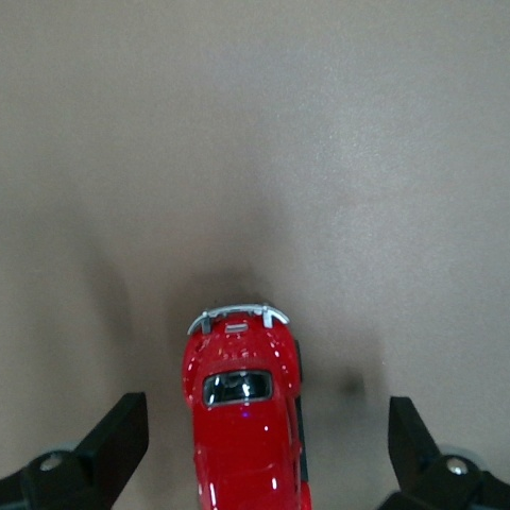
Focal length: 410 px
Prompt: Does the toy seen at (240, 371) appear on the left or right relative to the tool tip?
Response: left

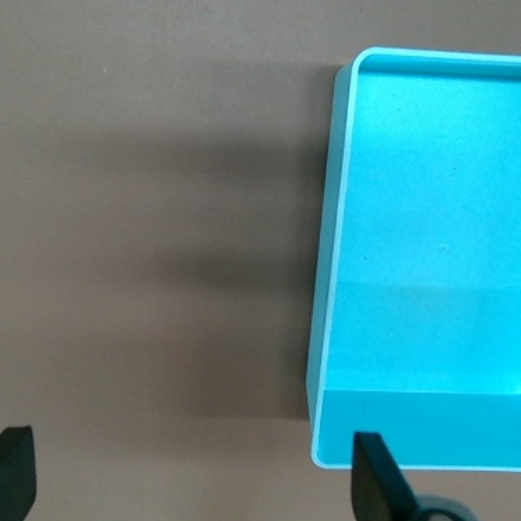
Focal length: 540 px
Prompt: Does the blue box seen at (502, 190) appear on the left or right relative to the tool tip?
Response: right

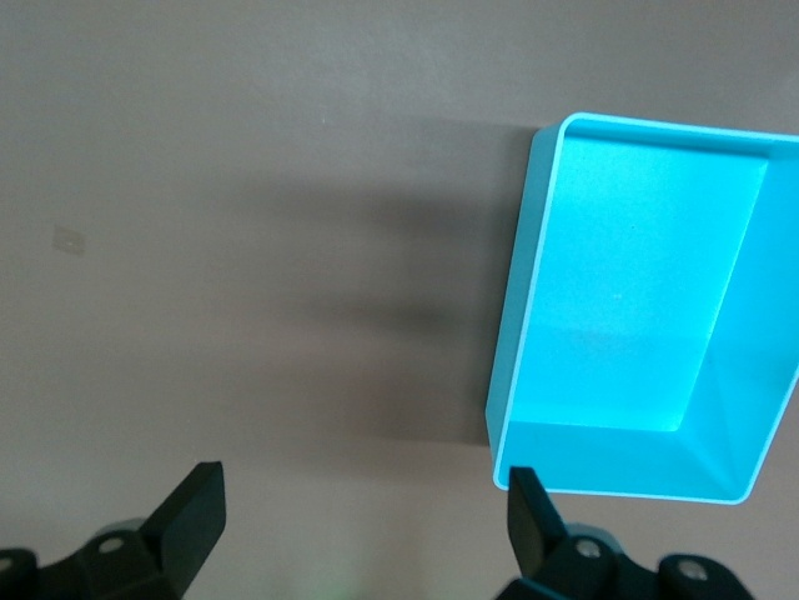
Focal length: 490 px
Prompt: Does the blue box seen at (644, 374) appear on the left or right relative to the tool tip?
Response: right

